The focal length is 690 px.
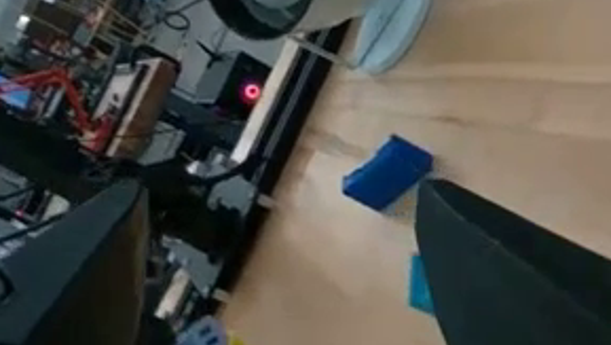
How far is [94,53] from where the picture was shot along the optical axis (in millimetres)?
4511

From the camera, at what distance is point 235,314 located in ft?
2.222

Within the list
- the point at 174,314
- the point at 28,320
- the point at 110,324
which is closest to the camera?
the point at 28,320

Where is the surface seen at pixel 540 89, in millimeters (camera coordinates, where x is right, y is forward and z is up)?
(139, 425, 50)

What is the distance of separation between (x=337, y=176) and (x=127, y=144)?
4.556 feet

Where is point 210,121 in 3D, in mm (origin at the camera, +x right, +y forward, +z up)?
(-335, 2366, 177)

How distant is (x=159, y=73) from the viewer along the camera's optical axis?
195.9 cm

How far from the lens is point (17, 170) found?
0.644 metres

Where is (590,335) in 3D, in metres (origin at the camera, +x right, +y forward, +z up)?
(0.027, 0.071, -0.015)

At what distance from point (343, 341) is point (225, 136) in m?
1.841

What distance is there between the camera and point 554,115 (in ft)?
1.332

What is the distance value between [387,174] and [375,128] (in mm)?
97

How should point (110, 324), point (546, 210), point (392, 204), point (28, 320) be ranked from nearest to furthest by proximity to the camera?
point (28, 320)
point (110, 324)
point (546, 210)
point (392, 204)

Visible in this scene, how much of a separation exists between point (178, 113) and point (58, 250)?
7.398ft

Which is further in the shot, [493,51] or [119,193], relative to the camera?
[493,51]

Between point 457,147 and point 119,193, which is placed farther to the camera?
point 457,147

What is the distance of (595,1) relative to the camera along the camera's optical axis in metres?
0.416

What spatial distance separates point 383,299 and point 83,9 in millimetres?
4431

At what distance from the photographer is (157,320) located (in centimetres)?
58.0

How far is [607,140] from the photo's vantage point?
365 millimetres

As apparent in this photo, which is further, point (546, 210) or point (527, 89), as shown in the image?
point (527, 89)

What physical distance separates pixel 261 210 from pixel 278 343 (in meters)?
0.180

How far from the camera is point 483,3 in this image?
0.523 meters
